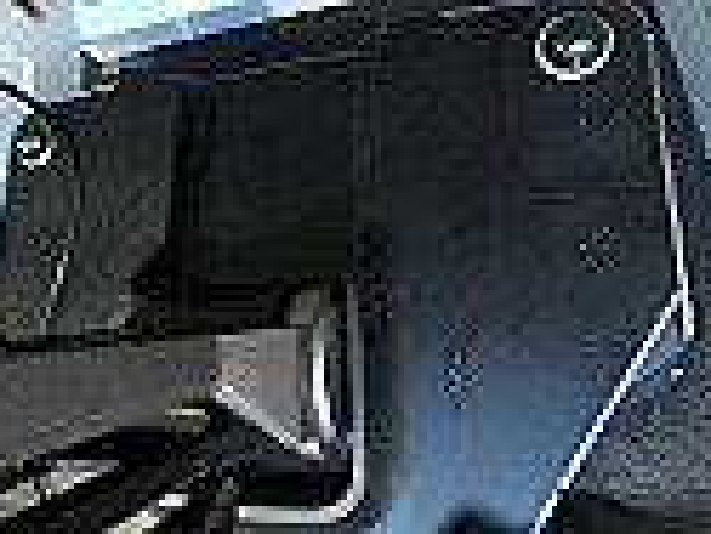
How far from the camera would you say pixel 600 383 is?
36.4 cm

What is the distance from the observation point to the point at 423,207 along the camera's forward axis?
1.370ft

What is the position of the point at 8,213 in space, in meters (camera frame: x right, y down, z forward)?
(-0.395, -0.062, 0.532)

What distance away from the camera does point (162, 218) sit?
1.569 feet

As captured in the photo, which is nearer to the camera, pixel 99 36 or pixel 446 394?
pixel 446 394

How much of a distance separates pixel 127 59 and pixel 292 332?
70.0cm

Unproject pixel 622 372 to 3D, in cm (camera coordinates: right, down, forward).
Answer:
(18.5, 7.3, 36.2)

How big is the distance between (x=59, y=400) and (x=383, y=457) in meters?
0.279

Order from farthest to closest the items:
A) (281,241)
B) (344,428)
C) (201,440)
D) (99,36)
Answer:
1. (99,36)
2. (281,241)
3. (344,428)
4. (201,440)

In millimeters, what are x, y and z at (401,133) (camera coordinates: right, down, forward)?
(38, -115, 435)

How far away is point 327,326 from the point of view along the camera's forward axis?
347 mm

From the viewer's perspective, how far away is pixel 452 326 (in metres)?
0.394

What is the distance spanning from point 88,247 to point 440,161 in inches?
14.28

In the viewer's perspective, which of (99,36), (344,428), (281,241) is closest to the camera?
(344,428)

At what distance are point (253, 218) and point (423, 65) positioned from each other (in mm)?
210

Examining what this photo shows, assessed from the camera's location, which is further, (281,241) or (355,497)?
(281,241)

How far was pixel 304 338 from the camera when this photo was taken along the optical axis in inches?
12.74

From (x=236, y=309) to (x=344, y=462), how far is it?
6.59 inches

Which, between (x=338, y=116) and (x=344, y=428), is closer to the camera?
(x=344, y=428)

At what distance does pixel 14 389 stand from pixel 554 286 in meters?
0.349

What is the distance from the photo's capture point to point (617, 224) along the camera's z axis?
381 millimetres

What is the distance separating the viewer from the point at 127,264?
1.568 ft

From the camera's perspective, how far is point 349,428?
0.372 meters
